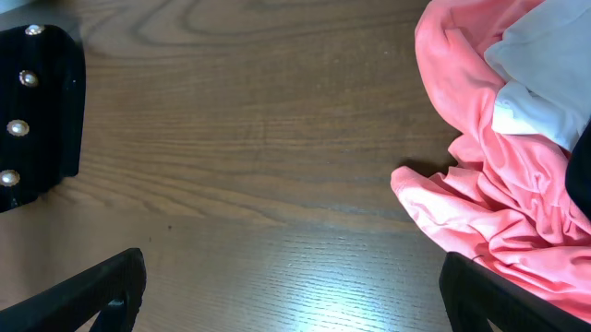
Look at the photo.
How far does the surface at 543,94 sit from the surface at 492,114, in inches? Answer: roughly 1.2 inches
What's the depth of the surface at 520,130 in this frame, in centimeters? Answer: roughly 20.1 centimeters
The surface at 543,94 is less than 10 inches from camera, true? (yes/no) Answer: yes
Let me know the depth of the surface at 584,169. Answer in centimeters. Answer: roughly 17.5 centimeters
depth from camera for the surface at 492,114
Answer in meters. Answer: roughly 0.210 meters
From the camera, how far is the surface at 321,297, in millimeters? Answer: roughly 287 millimeters
